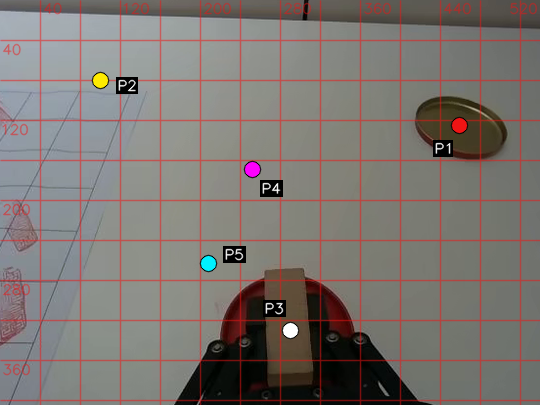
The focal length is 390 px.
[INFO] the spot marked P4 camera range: 0.263 m
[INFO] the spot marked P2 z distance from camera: 0.319 m
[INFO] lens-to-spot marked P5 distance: 0.218 m
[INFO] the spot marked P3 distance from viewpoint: 0.153 m
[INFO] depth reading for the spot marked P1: 0.291 m
